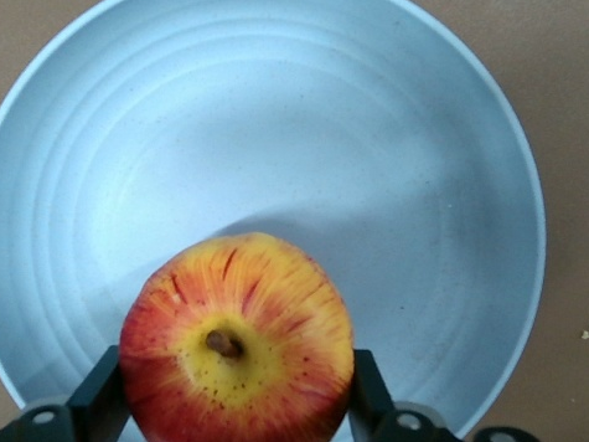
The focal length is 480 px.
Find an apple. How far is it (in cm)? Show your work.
Location: (237, 365)
Edge pixels: (123, 376), (352, 343)
Span in pixels = √((352 − 123)² + (376 − 343)²) = 231 px
Actual span ≈ 6.3 cm
Distance from the camera = focal length × actual span ÷ span in pixels = 480 × 6.3 ÷ 231 = 13.1 cm
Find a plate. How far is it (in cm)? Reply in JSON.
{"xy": [282, 98], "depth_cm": 17.8}
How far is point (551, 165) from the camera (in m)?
0.190
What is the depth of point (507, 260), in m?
0.173
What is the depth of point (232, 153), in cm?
18.1
